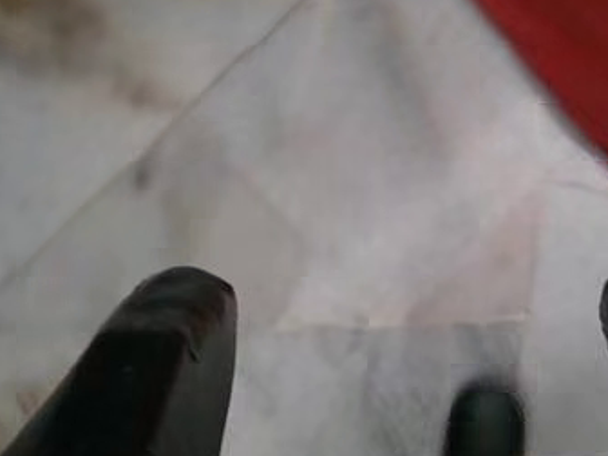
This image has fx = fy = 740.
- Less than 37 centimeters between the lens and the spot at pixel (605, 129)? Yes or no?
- no
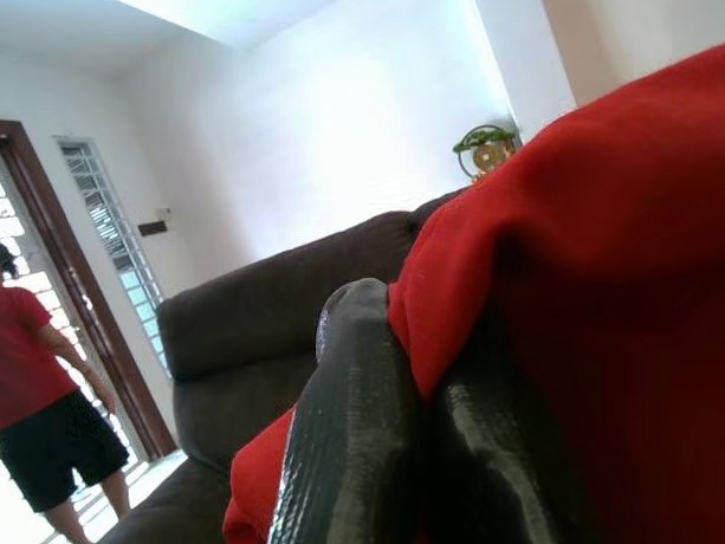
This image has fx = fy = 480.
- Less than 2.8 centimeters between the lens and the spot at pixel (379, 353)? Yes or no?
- no
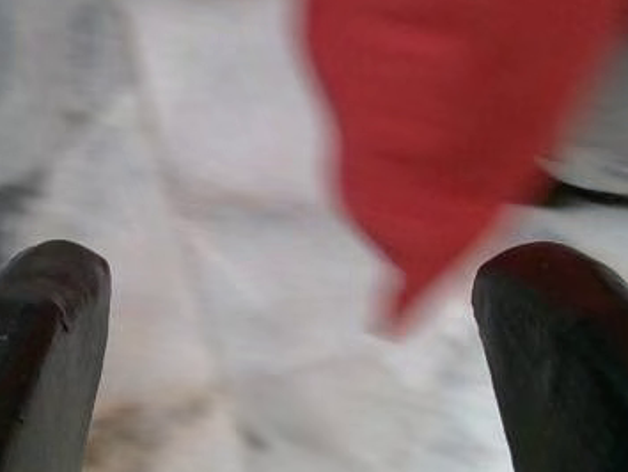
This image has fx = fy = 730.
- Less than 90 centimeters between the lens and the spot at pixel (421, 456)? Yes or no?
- yes
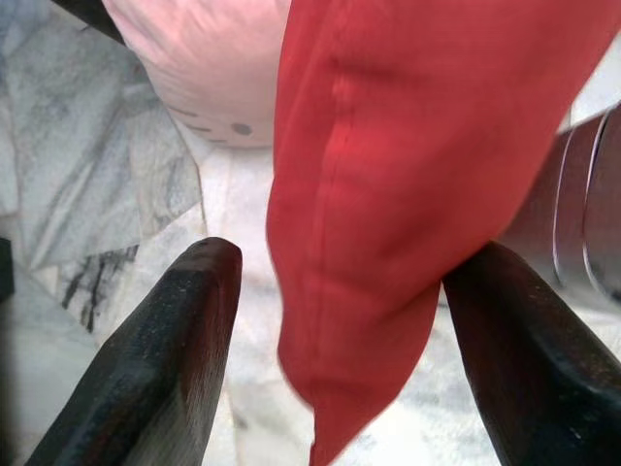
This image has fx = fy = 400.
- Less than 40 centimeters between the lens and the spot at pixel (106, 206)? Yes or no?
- no
